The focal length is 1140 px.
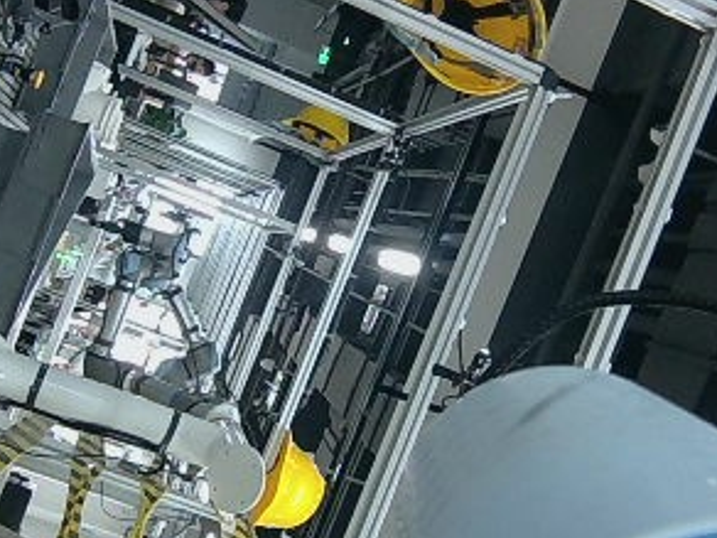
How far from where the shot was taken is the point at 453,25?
1.893 metres

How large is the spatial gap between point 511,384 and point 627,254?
118.8 centimetres

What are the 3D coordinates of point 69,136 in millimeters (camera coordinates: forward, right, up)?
(2038, -518, 238)

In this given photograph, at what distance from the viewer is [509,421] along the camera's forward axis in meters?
0.183

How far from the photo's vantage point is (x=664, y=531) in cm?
12.6

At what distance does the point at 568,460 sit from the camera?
0.156 m

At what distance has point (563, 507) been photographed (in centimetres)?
14.2

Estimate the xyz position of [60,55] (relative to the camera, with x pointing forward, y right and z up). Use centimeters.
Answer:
(221.1, -58.0, 41.5)

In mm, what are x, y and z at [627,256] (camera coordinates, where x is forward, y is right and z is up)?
(1356, 317, 14)

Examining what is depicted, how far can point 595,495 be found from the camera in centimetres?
14.2

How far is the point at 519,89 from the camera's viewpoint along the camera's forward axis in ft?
6.921

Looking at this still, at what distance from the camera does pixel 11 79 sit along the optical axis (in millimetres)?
2157

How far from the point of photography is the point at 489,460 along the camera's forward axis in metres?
0.170
